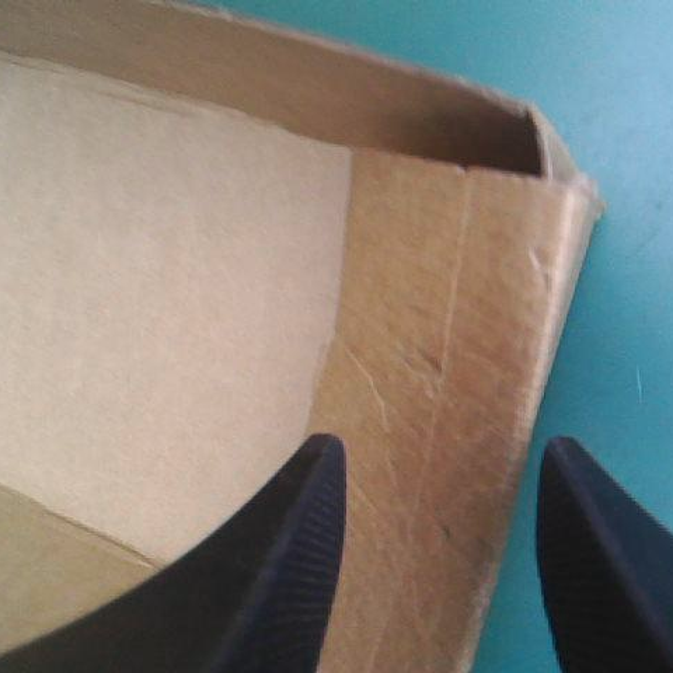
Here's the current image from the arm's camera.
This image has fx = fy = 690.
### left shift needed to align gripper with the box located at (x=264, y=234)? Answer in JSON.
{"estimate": true}

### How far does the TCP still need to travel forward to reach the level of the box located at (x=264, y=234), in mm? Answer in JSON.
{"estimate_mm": 131}

